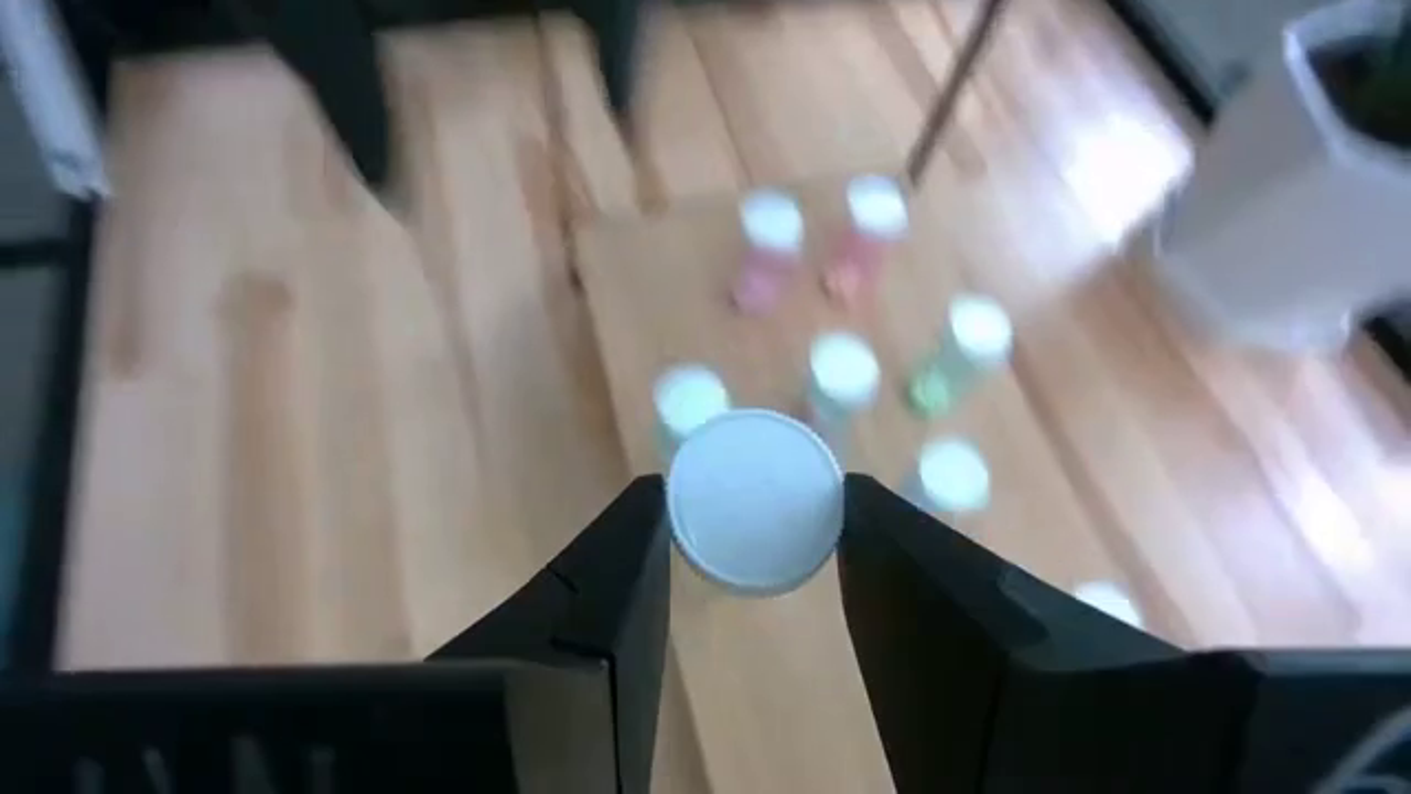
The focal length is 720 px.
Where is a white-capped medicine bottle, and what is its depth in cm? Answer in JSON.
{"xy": [752, 501], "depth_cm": 10.1}
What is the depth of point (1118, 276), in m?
0.45
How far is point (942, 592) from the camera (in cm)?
7.4
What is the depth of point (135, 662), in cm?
30.2
